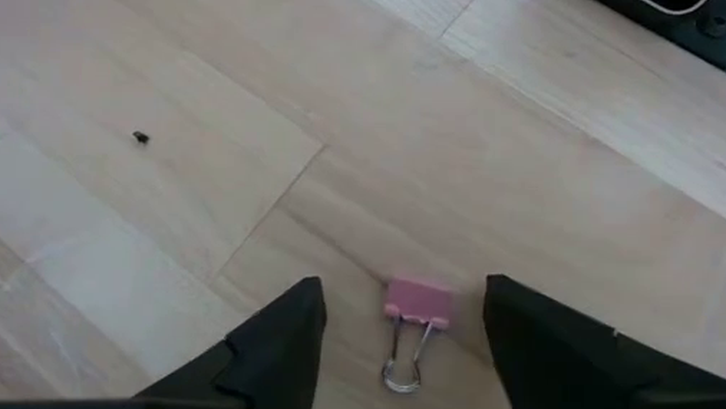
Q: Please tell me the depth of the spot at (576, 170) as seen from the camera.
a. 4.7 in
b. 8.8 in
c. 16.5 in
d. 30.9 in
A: a. 4.7 in
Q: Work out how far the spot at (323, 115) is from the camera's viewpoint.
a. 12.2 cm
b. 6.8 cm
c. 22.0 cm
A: a. 12.2 cm
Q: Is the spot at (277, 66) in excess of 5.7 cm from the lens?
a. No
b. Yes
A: b. Yes
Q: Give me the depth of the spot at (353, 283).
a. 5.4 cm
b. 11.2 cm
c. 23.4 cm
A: b. 11.2 cm
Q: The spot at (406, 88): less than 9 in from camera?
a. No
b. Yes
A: b. Yes
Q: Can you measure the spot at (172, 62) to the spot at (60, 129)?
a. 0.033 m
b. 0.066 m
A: a. 0.033 m
